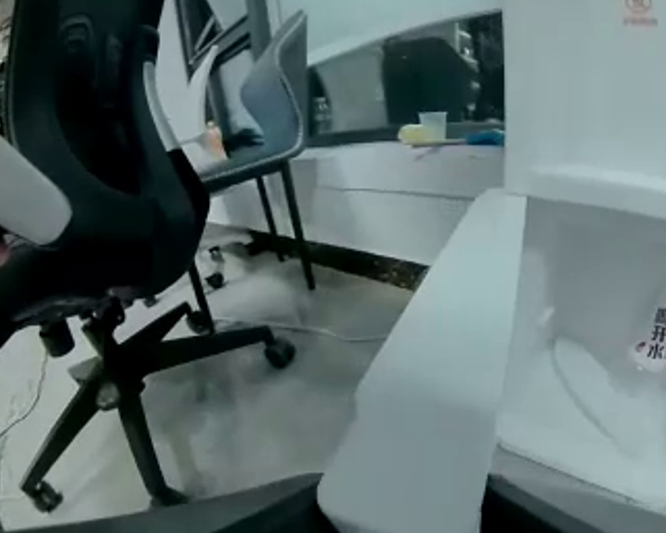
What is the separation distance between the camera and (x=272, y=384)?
665 mm

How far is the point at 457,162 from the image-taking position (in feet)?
2.078

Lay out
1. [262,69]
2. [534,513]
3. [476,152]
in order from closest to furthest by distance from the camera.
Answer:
[534,513] < [476,152] < [262,69]

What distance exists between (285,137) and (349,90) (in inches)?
23.85

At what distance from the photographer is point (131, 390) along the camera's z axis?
0.545m

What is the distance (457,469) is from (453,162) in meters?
0.680

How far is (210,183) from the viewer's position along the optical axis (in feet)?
2.607

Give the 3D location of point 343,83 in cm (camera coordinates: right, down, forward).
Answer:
(1.5, -81.0, 136.1)

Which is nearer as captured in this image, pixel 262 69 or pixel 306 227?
pixel 262 69

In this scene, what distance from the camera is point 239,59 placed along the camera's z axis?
70.21 inches

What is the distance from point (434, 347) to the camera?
0.096 metres

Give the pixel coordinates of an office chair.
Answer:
(113, 119)

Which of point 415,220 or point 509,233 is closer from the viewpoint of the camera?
point 509,233

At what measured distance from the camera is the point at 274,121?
3.196 ft

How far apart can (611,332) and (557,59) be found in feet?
1.209

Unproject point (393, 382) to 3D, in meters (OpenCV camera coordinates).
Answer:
(0.017, 0.035, 0.090)

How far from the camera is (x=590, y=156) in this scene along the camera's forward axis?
0.201m

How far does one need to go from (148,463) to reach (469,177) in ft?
2.607
